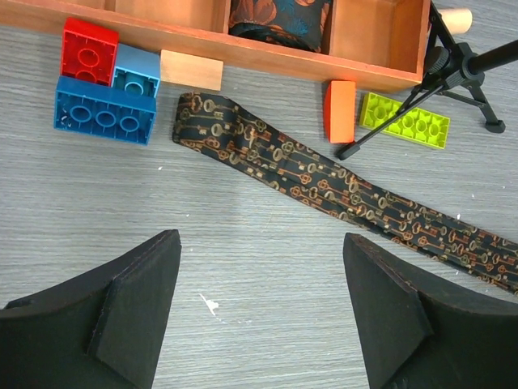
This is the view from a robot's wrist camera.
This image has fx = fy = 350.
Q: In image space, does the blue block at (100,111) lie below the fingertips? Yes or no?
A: no
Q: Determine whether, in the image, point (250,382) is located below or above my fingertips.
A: below
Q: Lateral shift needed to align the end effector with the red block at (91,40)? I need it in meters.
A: left by 0.111 meters
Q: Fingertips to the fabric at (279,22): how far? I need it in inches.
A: 6.3 inches
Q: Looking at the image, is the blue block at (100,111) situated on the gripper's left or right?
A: left
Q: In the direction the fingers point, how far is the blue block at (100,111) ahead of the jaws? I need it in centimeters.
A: 11.7 centimeters
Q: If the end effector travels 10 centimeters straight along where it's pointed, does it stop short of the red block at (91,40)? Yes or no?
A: yes
